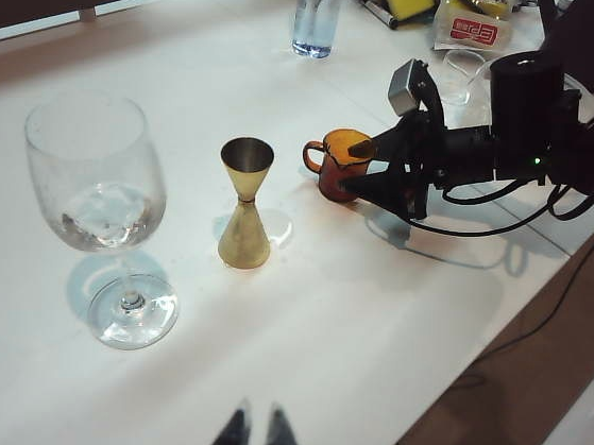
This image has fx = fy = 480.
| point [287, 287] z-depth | 459mm |
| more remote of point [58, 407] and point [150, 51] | Point [150, 51] |
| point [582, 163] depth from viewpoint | 412mm |
